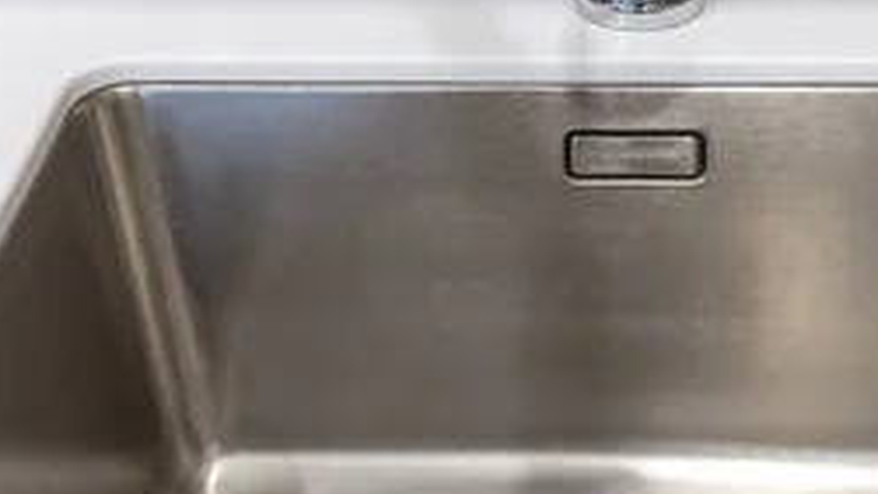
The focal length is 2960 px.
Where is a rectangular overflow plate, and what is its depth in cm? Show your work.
Location: (638, 159)
Opposite edges: (568, 159), (704, 159)
Size in the image = 704 - 568 = 136 px
Real size: about 5.7 cm
Distance = focal length * real size / size in the image = 2960 * 5.7 / 136 = 124.1 cm
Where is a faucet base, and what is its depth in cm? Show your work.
Location: (641, 5)
Opposite edges: (575, 5), (704, 5)
Size in the image = 704 - 575 = 129 px
Real size: about 5.4 cm
Distance = focal length * real size / size in the image = 2960 * 5.4 / 129 = 123.9 cm
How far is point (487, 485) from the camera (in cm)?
130.3
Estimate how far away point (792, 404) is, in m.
1.30
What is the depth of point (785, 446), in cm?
130.8
